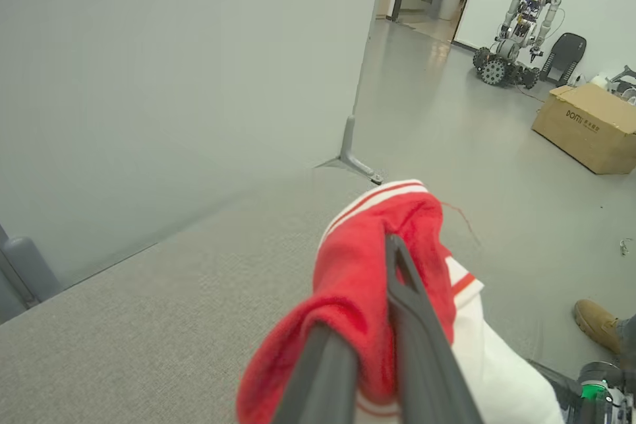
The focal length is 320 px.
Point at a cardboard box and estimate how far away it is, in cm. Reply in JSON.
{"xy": [594, 125], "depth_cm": 186.3}
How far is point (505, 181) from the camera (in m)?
1.613
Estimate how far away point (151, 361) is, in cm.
31.1
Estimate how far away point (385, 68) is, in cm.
261.3
